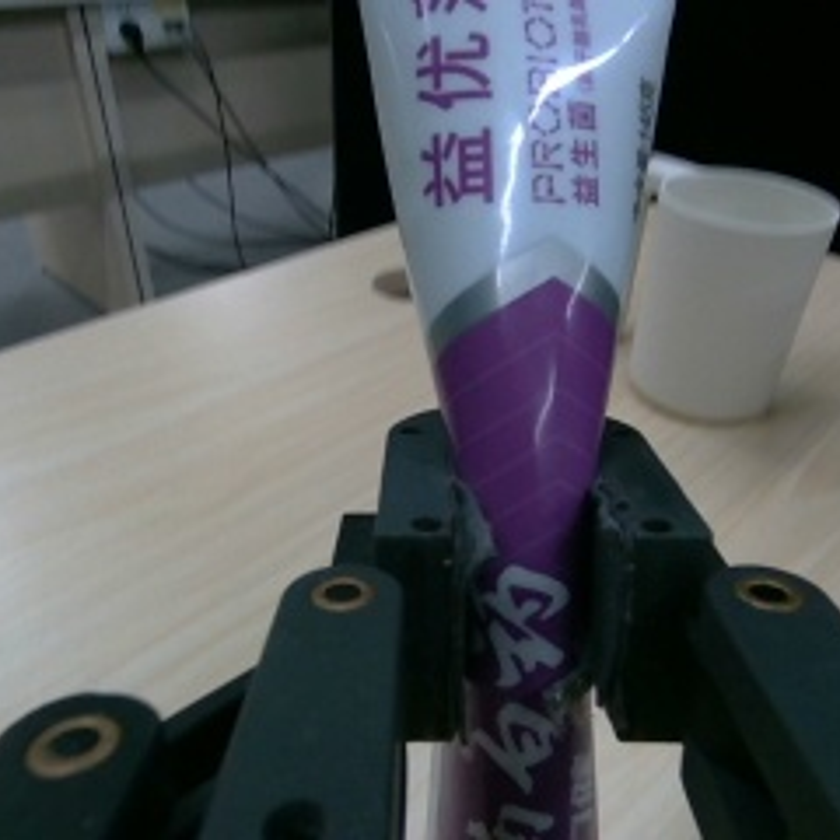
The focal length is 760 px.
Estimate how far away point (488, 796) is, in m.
0.083
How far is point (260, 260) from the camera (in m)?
2.002
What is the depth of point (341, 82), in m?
1.353
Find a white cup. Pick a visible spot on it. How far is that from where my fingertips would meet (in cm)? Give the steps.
Where the fingertips would meet: at (512, 470), depth ≈ 11.4 cm
White cup: at (726, 288), depth ≈ 31.6 cm
Forward = object depth - fingertip depth = 31.6 - 11.4 = 20.2 cm
Right of the fingertips ≈ 10.6 cm
Down from the fingertips ≈ -6.2 cm
Total distance = √(forward² + right² + down²) = √(20.2² + 10.6² + (-6.2)²) = 23.6 cm
